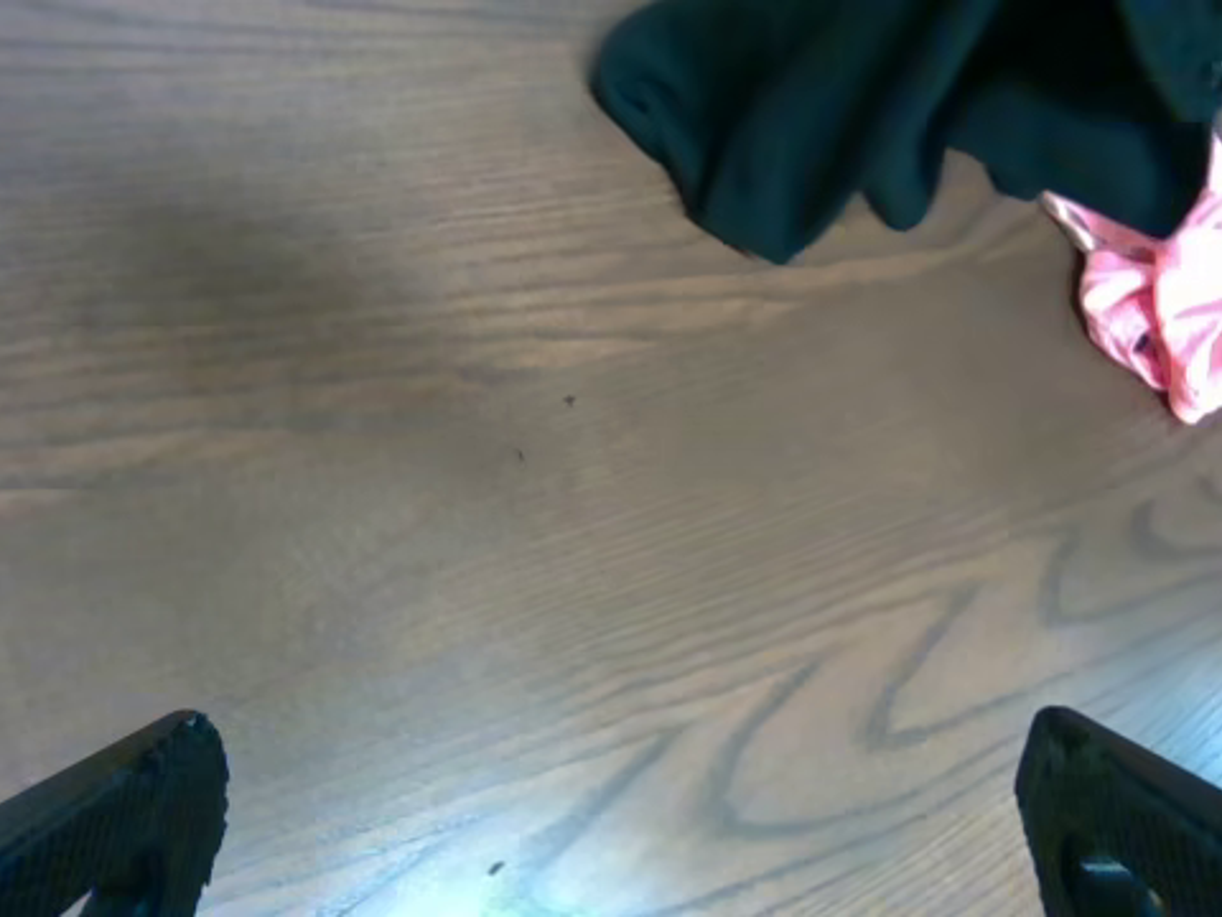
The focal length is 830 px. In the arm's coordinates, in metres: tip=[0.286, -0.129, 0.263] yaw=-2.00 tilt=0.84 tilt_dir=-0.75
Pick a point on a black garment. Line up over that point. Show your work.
Black garment: pixel (795, 103)
Spot straight below the gripper: (382, 739)
Error right in the image ≈ 0.181 m
Error up in the image ≈ 0.332 m
Image right, in the arm's axes = (cos(yaw), sin(yaw)) = (cos(-2.00), sin(-2.00)) = (-0.416, -0.909)
Image up, in the arm's axes = (-sin(yaw), cos(yaw)) = (0.909, -0.416)
Move = error right × image right + error up × image up = 0.181 × (-0.416, -0.909) + 0.332 × (0.909, -0.416) = (0.226, -0.303) m
New position = tip + move = (0.286, -0.129) + (0.226, -0.303) = (0.512, -0.432) m
Distance to move = √(0.226² + (-0.303)²) = 0.378 m
Lined up to begin with (within 0.02 m)? 0.378 ≥ 0.02, so no
